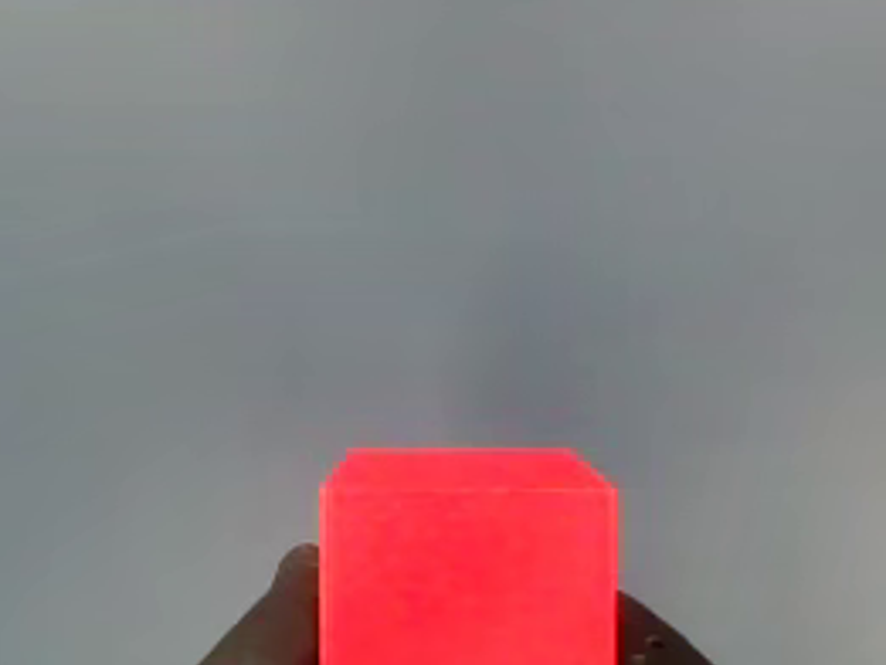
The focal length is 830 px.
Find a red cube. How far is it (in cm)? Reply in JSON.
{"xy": [463, 615], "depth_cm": 10.6}
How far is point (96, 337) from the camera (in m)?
0.195
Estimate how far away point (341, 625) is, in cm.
10.6
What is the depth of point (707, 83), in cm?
19.1
